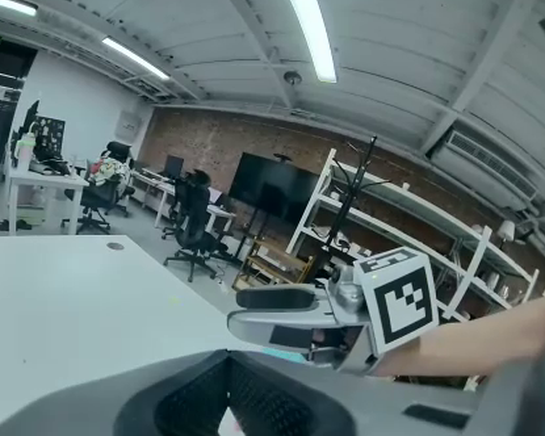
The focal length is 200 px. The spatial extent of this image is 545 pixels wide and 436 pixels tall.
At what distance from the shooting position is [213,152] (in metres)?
3.761

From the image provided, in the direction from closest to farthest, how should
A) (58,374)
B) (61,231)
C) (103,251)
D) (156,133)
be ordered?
(58,374) < (103,251) < (61,231) < (156,133)

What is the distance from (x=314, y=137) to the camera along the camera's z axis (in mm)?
3229

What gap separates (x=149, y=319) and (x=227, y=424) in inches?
10.11

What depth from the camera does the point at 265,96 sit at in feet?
11.368

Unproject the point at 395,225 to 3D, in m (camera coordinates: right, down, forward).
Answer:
(1.708, 0.053, 2.674)

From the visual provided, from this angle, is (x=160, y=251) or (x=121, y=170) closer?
(x=121, y=170)

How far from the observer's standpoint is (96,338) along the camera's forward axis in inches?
8.18

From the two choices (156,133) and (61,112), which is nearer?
(61,112)

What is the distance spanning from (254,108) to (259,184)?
1.570 meters

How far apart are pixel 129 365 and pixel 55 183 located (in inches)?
61.28

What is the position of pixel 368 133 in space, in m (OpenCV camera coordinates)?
(1.432, -1.258, 2.894)

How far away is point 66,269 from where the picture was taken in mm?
300

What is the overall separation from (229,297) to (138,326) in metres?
1.935

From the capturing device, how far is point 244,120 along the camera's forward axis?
364.2cm

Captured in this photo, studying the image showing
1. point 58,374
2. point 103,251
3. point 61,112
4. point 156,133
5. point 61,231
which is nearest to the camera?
point 58,374

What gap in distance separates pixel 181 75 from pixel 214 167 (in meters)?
1.951

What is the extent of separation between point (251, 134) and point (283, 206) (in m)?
1.623

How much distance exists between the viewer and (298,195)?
2.777m

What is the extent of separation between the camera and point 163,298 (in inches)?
16.18

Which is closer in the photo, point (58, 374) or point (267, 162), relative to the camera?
point (58, 374)

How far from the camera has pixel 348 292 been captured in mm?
178

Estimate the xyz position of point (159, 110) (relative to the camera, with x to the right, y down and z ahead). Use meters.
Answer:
(-2.753, -2.931, 4.450)
